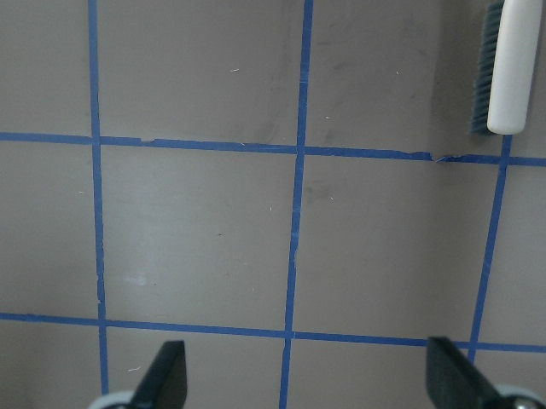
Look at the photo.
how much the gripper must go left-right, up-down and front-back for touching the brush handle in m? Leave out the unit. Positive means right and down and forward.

(0.222, -0.212, 0.242)

